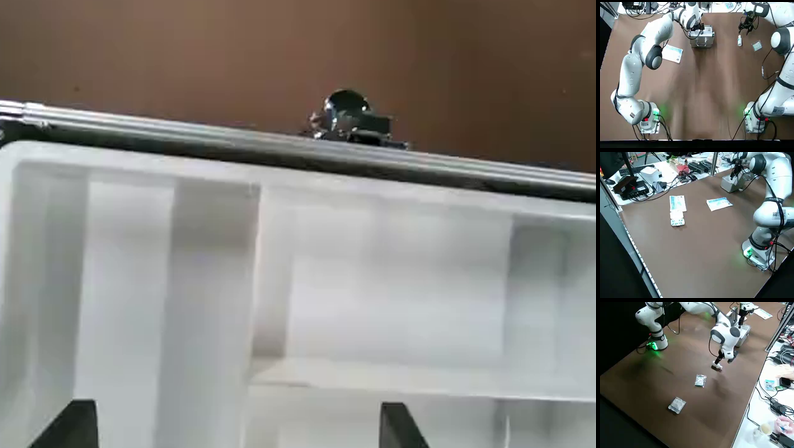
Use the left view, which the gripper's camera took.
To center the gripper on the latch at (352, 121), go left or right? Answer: Right, no doubt.
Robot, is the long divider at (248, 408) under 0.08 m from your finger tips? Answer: Yep.
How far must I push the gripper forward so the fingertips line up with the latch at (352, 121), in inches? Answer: About 0.9 in along the axis.
